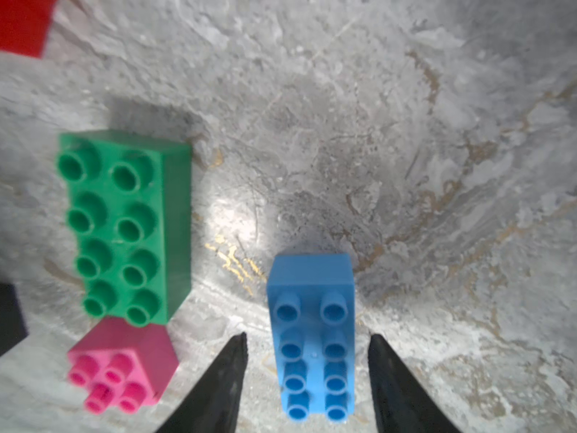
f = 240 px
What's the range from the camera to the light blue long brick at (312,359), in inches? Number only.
3.6
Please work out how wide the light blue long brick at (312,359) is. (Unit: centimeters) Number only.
2.9
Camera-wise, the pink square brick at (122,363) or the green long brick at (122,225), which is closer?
green long brick
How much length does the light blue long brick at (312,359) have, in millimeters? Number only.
60
